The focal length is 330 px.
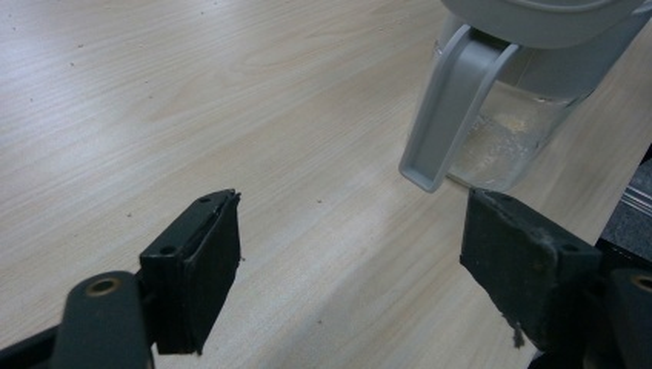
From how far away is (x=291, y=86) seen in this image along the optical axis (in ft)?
0.846

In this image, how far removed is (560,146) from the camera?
229 mm

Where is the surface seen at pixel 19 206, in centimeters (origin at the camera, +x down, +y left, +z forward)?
(1.2, 16.4, 17.7)

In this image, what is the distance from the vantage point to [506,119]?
0.521 feet

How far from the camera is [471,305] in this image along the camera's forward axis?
156 mm

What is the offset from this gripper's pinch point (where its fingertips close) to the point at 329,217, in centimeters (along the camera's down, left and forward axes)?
(1.0, 0.8, 7.0)

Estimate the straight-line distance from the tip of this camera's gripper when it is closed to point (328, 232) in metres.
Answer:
0.067

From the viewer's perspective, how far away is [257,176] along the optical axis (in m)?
0.199

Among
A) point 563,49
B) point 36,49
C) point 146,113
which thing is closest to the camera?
point 563,49

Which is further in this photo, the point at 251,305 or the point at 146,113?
the point at 146,113

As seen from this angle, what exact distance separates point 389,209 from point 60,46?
0.303 meters

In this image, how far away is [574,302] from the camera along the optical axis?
0.068 metres

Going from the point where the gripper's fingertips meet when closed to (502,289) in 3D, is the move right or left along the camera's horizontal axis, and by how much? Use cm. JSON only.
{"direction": "right", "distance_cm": 3.5}

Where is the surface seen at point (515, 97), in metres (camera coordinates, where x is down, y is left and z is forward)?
(-0.039, -0.085, 0.148)

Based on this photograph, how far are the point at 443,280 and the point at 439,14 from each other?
0.312 meters

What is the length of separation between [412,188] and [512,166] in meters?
0.054

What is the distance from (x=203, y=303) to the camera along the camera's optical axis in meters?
0.072

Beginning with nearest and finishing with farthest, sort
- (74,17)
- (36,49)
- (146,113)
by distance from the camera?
1. (146,113)
2. (36,49)
3. (74,17)

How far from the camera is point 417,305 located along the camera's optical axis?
0.507ft

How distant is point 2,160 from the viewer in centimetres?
19.6

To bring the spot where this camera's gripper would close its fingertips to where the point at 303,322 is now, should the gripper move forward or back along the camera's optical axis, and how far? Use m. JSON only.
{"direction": "forward", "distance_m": 0.034}

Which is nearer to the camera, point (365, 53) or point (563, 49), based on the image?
point (563, 49)

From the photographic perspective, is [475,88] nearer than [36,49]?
Yes

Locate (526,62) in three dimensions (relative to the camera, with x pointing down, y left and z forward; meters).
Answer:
(-0.049, -0.081, 0.133)

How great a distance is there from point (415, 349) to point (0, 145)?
0.864 feet

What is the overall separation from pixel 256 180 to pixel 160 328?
0.134 m

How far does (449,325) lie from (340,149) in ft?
0.389
